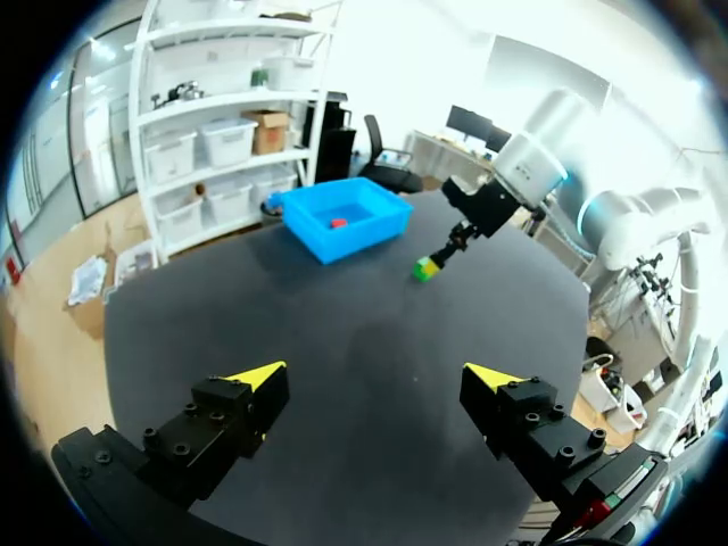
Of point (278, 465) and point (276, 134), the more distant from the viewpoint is point (276, 134).
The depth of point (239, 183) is 52.1 inches.
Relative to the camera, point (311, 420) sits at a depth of 9.1 inches.
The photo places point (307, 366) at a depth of 11.0 inches.
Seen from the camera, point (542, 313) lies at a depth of 18.2 inches.
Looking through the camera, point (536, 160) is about 9.1 inches away.
